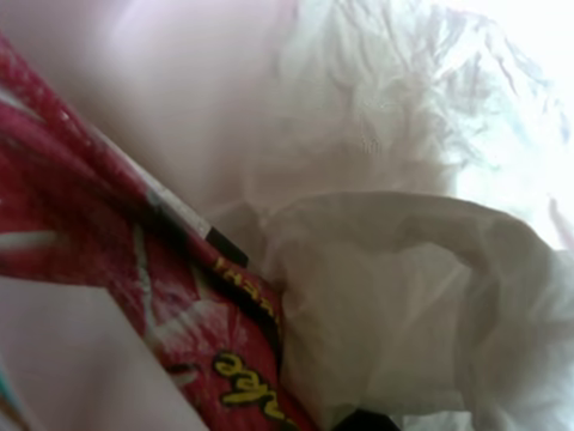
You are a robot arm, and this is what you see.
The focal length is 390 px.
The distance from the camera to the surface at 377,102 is 100 millimetres.
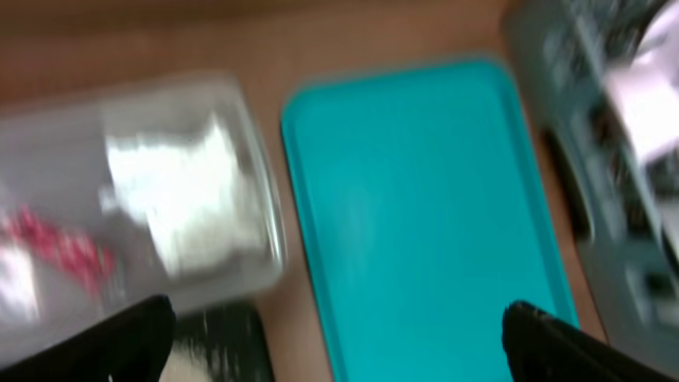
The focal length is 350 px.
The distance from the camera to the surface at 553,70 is 417 millimetres.
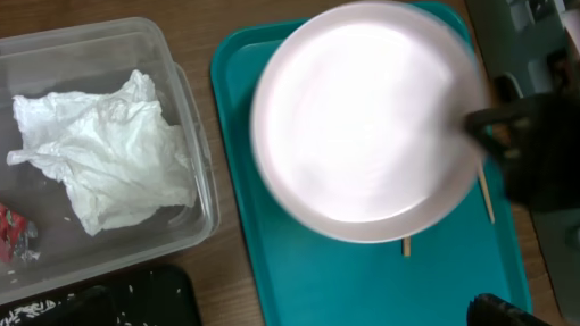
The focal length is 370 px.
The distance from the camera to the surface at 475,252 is 429 millimetres.
